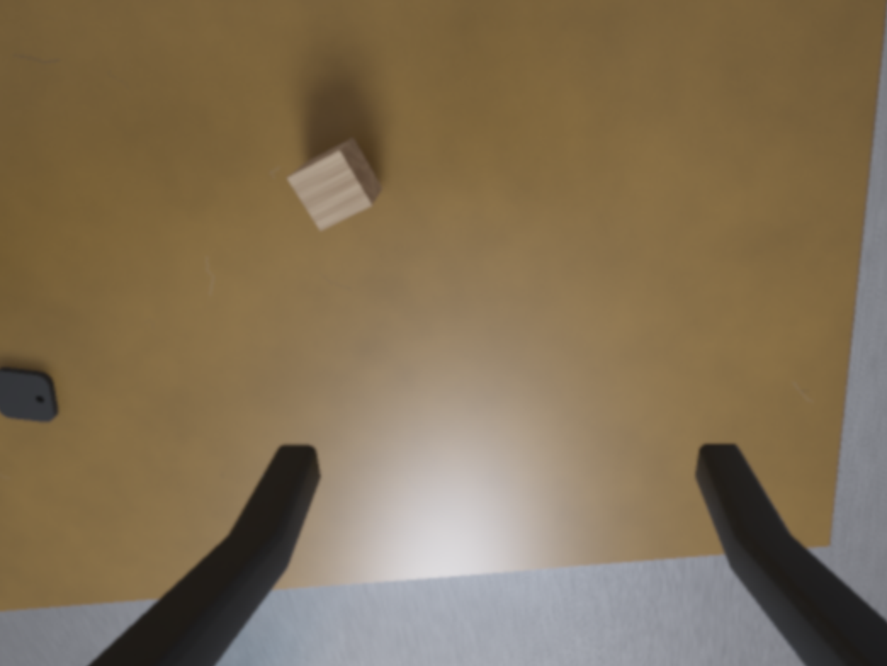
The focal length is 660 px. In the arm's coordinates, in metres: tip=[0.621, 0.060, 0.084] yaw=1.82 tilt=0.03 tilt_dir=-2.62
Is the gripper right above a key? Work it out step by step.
Key: pixel (14, 393)
Spot straight below the gripper: (507, 267)
Offset right in the picture ~ -0.220 m
Offset up in the picture ~ -0.058 m
Picture right, in the arm's axes = (cos(yaw), sin(yaw)) = (cos(1.82), sin(1.82)) = (-0.247, 0.969)
Picture up, in the arm's axes = (-sin(yaw), cos(yaw)) = (-0.969, -0.247)
Move = offset right * picture right + offset up * picture up = -0.220 * (-0.247, 0.969) + (-0.058) * (-0.969, -0.247) = (0.111, -0.199) m
New position = tip + move = (0.621, 0.060) + (0.111, -0.199) = (0.732, -0.139) m
Length of the move = sqrt(0.111**2 + (-0.199)**2) = 0.228 m
Lined up (within 0.02 m)? 0.228 >= 0.02, so no
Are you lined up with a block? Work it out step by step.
Block: pixel (335, 184)
Spot straight below the gripper: (507, 267)
Offset right in the picture ~ -0.061 m
Offset up in the picture ~ 0.040 m
Picture right, in the arm's axes = (cos(yaw), sin(yaw)) = (cos(1.82), sin(1.82)) = (-0.247, 0.969)
Picture up, in the arm's axes = (-sin(yaw), cos(yaw)) = (-0.969, -0.247)
Move = offset right * picture right + offset up * picture up = -0.061 * (-0.247, 0.969) + 0.040 * (-0.969, -0.247) = (-0.024, -0.069) m
New position = tip + move = (0.621, 0.060) + (-0.024, -0.069) = (0.597, -0.009) m
Length of the move = sqrt((-0.024)**2 + (-0.069)**2) = 0.073 m
Lined up (within 0.02 m)? 0.073 >= 0.02, so no
